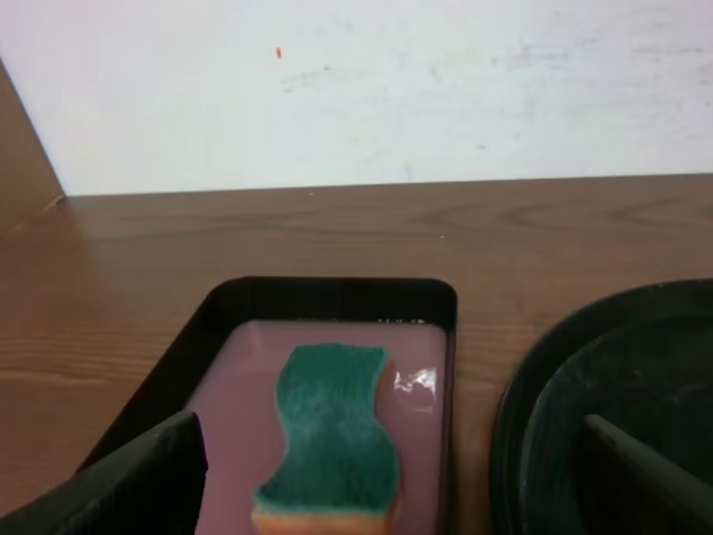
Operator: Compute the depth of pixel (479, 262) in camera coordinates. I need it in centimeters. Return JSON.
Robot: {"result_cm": 43.9}
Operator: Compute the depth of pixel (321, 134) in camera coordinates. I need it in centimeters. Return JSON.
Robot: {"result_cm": 58.8}
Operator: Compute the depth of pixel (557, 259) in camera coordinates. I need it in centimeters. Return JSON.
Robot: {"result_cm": 42.8}
